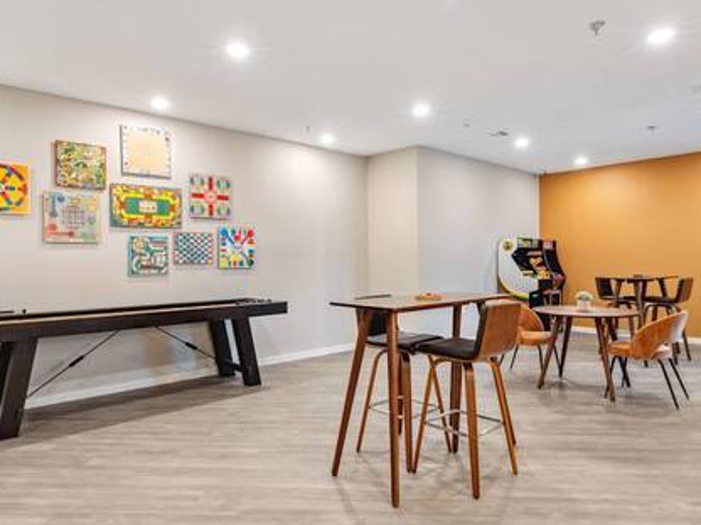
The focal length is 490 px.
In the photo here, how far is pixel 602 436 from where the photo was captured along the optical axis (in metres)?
3.37

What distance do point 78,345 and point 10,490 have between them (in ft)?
6.53

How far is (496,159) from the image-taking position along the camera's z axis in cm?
748

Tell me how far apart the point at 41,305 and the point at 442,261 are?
4747mm

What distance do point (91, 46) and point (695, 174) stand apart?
7.64 m

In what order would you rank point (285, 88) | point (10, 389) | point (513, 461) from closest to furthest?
point (513, 461) → point (10, 389) → point (285, 88)

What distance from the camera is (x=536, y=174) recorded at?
341 inches

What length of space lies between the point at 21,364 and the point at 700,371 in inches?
252

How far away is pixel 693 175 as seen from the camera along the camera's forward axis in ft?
23.1

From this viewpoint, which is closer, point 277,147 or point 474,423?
point 474,423

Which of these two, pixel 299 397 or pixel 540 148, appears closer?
pixel 299 397

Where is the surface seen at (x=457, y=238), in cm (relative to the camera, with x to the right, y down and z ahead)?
(154, -36, 711)

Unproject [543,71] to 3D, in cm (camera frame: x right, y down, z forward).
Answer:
(159, -158, 406)

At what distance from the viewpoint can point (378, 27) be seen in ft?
10.7

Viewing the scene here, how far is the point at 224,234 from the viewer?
218 inches

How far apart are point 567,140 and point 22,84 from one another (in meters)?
6.00

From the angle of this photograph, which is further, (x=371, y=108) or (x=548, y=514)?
(x=371, y=108)

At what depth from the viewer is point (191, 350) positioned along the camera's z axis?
5239mm

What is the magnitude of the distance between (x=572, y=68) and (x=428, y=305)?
2648 mm

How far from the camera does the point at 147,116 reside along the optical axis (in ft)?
16.4

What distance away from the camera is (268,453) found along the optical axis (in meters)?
3.15

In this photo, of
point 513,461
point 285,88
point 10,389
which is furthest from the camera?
point 285,88

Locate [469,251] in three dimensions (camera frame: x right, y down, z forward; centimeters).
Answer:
(176, -17, 730)
